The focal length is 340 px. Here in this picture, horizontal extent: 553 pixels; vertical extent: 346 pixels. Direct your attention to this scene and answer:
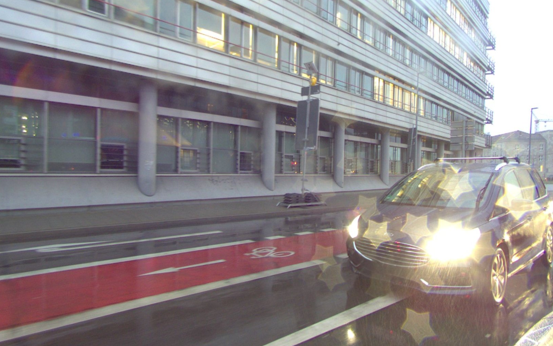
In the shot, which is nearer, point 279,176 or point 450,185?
point 450,185

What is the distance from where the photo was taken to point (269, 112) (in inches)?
620

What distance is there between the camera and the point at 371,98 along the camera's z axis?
21406 millimetres

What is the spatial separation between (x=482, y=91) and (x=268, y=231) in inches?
1490

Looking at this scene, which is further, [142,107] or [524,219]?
[142,107]

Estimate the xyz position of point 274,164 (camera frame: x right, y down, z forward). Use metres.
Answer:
(-0.10, -0.38, 15.94)

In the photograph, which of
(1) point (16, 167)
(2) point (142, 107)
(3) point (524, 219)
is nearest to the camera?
(3) point (524, 219)

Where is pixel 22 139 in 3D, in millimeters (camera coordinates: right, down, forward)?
(-7643, -966, 9846)

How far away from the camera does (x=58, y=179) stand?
10253mm

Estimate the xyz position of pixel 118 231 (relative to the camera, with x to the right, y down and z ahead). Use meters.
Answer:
(-3.98, 1.41, 8.37)

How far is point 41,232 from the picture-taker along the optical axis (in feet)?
24.2

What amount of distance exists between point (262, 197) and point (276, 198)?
0.70 metres

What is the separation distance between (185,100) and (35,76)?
16.6 ft

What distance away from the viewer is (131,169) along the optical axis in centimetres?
1210

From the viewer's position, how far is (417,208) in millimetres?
4605

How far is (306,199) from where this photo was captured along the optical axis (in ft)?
46.6

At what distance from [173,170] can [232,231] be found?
359 cm

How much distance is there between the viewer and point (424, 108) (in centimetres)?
2745

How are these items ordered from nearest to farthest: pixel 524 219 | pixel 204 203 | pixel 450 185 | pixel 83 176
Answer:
pixel 524 219, pixel 450 185, pixel 83 176, pixel 204 203

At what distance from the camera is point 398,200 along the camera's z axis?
5243 mm

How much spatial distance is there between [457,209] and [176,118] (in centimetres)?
1124

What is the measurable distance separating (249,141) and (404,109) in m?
13.9

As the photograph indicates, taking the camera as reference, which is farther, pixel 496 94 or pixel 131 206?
pixel 496 94
